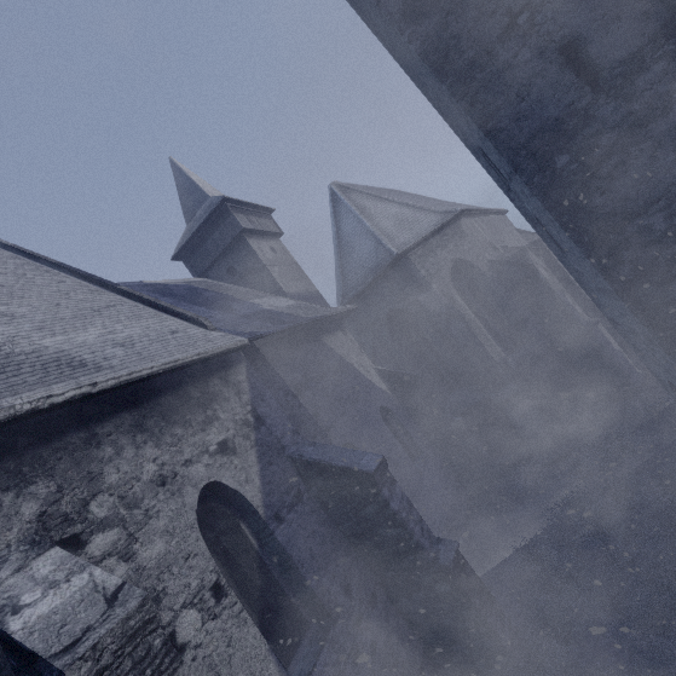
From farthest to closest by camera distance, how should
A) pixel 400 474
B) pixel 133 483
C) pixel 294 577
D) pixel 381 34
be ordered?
pixel 400 474 > pixel 381 34 > pixel 294 577 > pixel 133 483

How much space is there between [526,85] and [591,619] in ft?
26.8

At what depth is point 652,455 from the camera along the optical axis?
8.76 meters

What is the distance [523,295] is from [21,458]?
42.8ft

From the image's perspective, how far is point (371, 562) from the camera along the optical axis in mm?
6641

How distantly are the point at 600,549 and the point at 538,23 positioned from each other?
8.57m

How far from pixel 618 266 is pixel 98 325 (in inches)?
326

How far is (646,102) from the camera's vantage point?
16.9 ft

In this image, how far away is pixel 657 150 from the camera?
5.19 metres

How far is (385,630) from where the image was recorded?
6194 millimetres

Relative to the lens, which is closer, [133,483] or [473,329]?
[133,483]

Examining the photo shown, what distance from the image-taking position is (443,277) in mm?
12547

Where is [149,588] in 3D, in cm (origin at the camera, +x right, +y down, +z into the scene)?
(-205, 272, 417)

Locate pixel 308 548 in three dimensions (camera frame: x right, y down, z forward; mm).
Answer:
(-462, 3317, 6062)

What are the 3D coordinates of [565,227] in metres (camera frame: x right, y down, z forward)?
(3.34, -1.62, 5.74)

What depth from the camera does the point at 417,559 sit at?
6294 millimetres

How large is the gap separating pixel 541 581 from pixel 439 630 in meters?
2.44

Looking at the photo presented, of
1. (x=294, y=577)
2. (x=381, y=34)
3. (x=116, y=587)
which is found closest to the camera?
(x=116, y=587)

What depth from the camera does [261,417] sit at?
705 cm

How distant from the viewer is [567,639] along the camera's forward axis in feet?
20.1

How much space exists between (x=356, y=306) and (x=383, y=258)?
72.8 inches

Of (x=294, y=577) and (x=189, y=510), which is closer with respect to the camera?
(x=189, y=510)

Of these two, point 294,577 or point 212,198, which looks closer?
point 294,577
